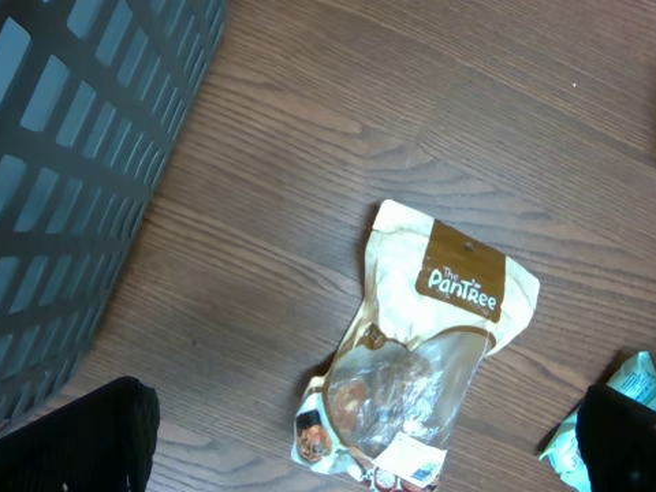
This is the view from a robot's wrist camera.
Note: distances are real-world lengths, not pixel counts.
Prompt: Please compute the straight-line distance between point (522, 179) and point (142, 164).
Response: 30.5 centimetres

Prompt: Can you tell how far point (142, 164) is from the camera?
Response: 30.0 centimetres

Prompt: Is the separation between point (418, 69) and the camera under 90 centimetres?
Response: Yes

